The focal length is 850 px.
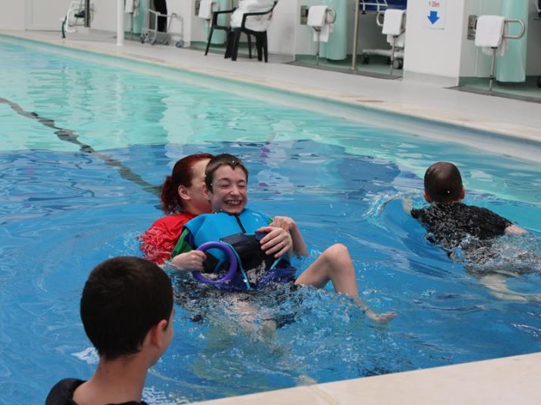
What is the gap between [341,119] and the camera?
960 cm

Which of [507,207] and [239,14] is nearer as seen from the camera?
[507,207]

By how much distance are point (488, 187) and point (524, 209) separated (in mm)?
641

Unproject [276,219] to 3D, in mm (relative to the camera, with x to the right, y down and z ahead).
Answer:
(26, 71, 3603)

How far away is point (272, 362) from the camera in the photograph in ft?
10.1

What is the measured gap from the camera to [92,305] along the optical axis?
6.37 ft

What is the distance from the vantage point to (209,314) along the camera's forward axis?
132 inches

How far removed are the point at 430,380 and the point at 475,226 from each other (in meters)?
2.19

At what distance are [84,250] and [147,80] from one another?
915 centimetres

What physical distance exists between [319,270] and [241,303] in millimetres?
344

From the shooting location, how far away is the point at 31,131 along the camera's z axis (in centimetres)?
824

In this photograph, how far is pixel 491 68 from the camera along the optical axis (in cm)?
1183

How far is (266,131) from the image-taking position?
8805 mm

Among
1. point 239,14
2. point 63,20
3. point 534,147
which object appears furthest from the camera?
point 63,20

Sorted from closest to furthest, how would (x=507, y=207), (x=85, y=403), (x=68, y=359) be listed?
(x=85, y=403) < (x=68, y=359) < (x=507, y=207)

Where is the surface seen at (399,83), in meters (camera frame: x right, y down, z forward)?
(1.93, -1.78, 12.72)

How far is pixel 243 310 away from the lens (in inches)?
131

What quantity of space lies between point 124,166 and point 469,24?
6.93m

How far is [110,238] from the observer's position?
482cm

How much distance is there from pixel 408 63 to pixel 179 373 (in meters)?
10.9

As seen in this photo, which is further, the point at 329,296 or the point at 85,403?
the point at 329,296

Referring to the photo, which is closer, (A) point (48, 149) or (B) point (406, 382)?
(B) point (406, 382)

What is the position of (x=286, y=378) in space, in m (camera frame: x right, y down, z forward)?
(0.06, 0.62, 2.98)
